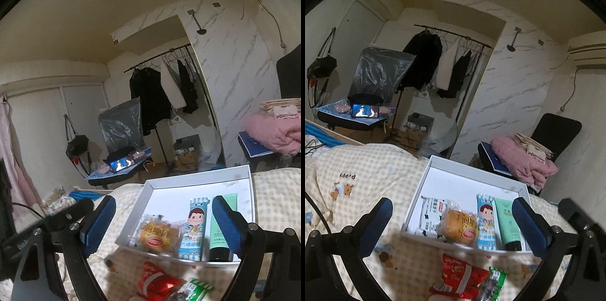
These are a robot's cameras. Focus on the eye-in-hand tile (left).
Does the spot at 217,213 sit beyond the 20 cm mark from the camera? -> No
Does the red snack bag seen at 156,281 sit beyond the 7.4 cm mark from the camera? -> Yes
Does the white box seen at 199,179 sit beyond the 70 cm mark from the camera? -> No
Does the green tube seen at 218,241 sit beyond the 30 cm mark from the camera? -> No
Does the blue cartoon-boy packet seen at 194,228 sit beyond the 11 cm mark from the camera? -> Yes
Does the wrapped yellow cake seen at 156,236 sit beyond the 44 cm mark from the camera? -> No
